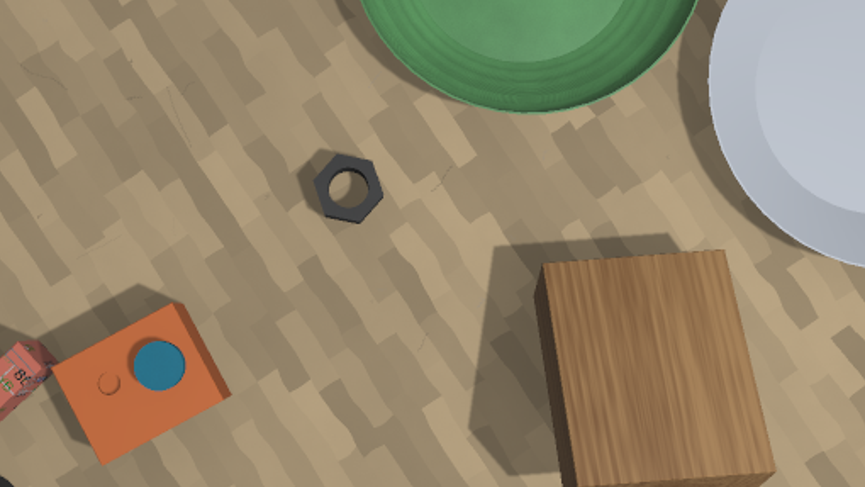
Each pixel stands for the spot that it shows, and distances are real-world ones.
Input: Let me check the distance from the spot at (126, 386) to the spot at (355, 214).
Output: 17 cm
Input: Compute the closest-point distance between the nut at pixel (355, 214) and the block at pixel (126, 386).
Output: 10 cm
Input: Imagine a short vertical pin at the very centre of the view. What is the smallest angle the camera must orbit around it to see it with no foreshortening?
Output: 85 deg
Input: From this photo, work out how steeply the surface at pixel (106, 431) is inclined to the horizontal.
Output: 0 deg
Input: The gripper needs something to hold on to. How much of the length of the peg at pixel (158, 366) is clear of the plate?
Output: 1 cm
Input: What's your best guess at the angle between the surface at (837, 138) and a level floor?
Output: 0 deg
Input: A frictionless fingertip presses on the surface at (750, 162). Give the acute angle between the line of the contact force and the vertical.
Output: 33 deg
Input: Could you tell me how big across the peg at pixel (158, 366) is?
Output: 3 cm
